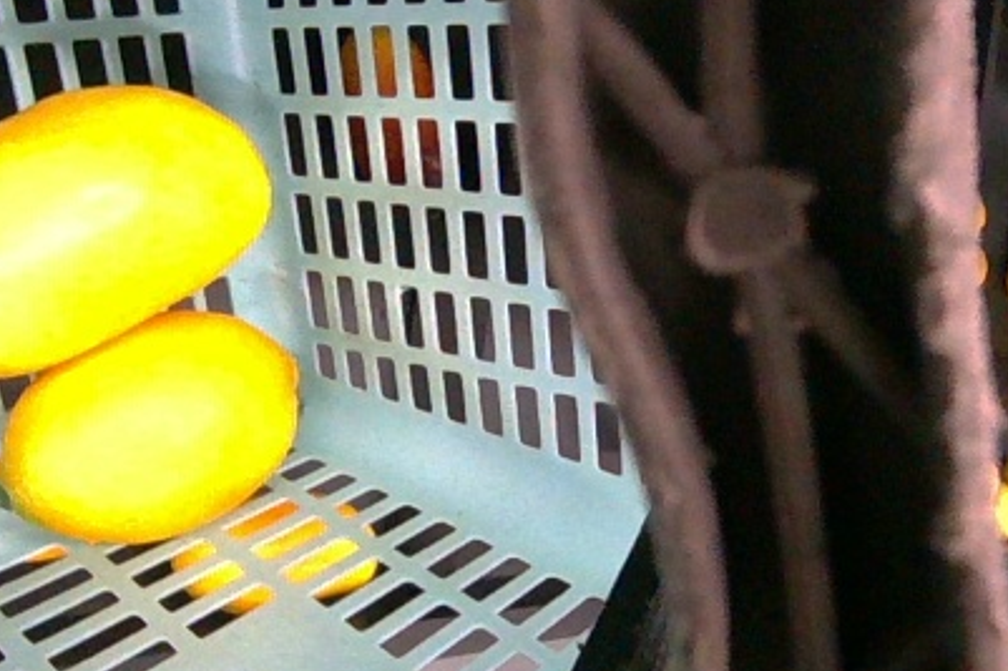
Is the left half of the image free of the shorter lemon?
no
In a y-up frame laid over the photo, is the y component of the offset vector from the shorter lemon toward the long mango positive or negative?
positive
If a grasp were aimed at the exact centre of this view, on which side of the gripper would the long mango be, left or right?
left
